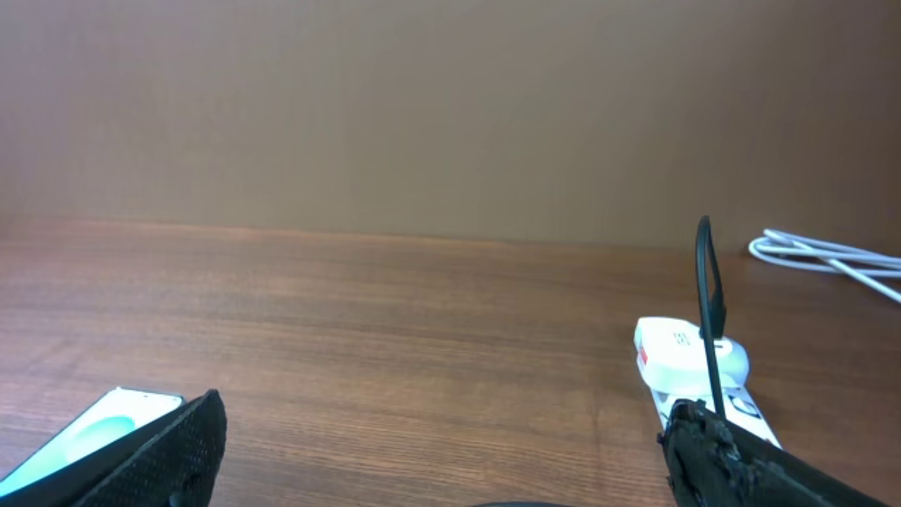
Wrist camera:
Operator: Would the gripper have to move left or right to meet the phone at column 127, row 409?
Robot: Left
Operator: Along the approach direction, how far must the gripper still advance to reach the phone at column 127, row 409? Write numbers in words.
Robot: One hundred eighty-seven millimetres
